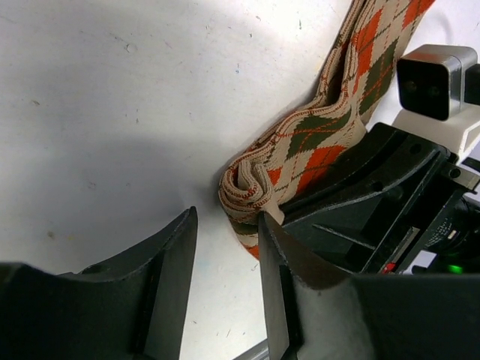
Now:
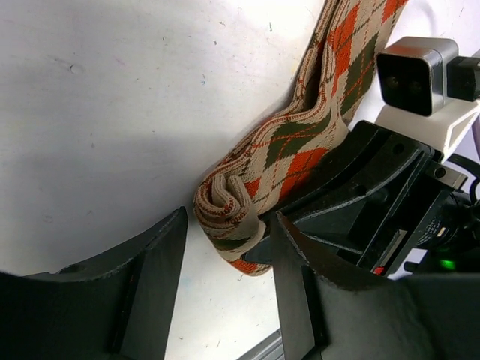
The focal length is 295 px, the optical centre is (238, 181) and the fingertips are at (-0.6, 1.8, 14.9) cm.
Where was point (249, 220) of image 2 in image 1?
[270, 207]
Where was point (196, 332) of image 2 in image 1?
[210, 318]
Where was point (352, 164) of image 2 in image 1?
[369, 162]
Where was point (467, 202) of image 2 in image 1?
[478, 208]
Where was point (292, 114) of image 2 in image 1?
[315, 108]
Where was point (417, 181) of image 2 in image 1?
[432, 181]
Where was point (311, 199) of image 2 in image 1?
[328, 193]
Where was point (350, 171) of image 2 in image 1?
[367, 168]
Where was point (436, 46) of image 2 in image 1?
[456, 53]
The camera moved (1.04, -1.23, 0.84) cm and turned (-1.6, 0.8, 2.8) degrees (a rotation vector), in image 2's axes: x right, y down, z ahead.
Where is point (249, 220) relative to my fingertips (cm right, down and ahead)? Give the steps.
Same point in image 1: (270, 207)
Lens distortion: small
Corrected for the turn = (270, 207) rotated by (1.6, -0.8, -2.8) degrees = (267, 197)
Disparity in y = 197 − 220 = -23 px
Pixels from centre = 197 − 181 = 16 px
Depth = (focal length × move down − pixels from centre × move ahead) ÷ disparity = (295 × (-1.23) − 16 × 0.84) ÷ (-23) = (-362.85 − 13.44) ÷ (-23) = -376.29 ÷ (-23) = 16.4 cm
Right of the camera = (x − centre x) × depth ÷ focal length = (249 − 238) × 16.4 ÷ 295 = 0.6 cm
Down from the camera = (y − centre y) × depth ÷ focal length = (220 − 181) × 16.4 ÷ 295 = 2.2 cm
From the fingertips = (right, down, depth) − fingertips = (0.6, 2.2, 16.4) − (-0.6, 1.8, 14.9) = (1.2, 0.4, 1.5) cm
If I closed now, would that point be between the fingertips? maybe
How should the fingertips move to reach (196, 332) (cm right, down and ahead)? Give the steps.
Same point in image 1: (210, 318)
Lens distortion: small
Corrected for the turn = (210, 318) rotated by (1.6, -0.8, -2.8) degrees = (213, 310)
Disparity in y = 310 − 332 = -22 px
Pixels from centre = 310 − 181 = 129 px
Depth = (focal length × move down − pixels from centre × move ahead) ÷ disparity = (295 × (-1.23) − 129 × 0.84) ÷ (-22) = (-362.85 − 108.36) ÷ (-22) = -471.21 ÷ (-22) = 21.4 cm
Right of the camera ≈ -3.1 cm
Down from the camera ≈ 11.1 cm
From the fingertips = (right, down, depth) − fingertips = (-3.1, 11.1, 21.4) − (-0.6, 1.8, 14.9) = (-2.5, 9.3, 6.5) cm
If I closed now, would that point be between the fingertips? no
